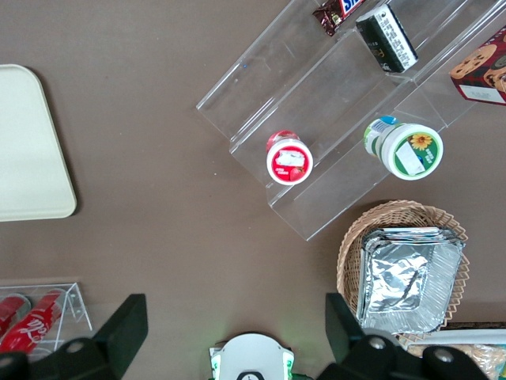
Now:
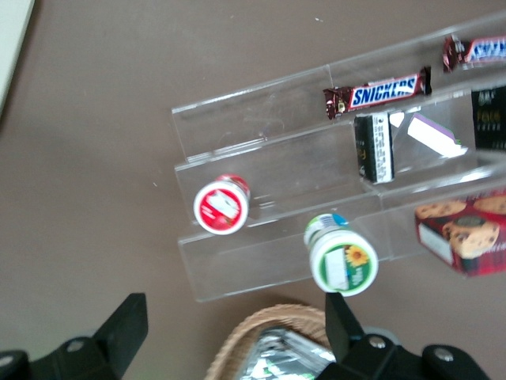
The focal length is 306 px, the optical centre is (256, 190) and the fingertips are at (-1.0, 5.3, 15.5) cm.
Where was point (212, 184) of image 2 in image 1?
[271, 148]
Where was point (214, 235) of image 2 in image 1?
[294, 186]
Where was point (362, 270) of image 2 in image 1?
[431, 148]
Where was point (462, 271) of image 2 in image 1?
out of view
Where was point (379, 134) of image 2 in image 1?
[387, 27]
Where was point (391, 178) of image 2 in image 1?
[416, 59]
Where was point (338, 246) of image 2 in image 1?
[402, 142]
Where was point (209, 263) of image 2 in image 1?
[298, 209]
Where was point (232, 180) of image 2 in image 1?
[283, 136]
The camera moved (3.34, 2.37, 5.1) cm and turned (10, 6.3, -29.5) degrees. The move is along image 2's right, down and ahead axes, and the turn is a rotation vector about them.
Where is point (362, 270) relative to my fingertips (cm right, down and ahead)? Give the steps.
Same point in image 1: (431, 148)
Lens distortion: small, but the shift is too small to rely on once the turn is undone
Depth by eye ≈ 25.6 cm
Right of the camera = (x − centre x) × depth / focal length = (362 − 256) × 25.6 / 306 = 8.9 cm
Down from the camera = (y − centre y) × depth / focal length = (270 − 190) × 25.6 / 306 = 6.7 cm
Offset = (right, down, depth) − fingertips = (8.9, 6.7, 25.6) − (-1.0, 5.3, 15.5) = (9.9, 1.4, 10.1) cm
Would closing now pinch that exact spot? no
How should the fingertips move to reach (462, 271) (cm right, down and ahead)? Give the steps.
Same point in image 1: out of view, so can't triangulate
Depth by eye ≈ 26.0 cm
Right of the camera ≈ 17.8 cm
Down from the camera ≈ 7.0 cm
Offset = (right, down, depth) − fingertips = (17.8, 7.0, 26.0) − (-1.0, 5.3, 15.5) = (18.8, 1.7, 10.5) cm
Would closing now pinch that exact spot? no
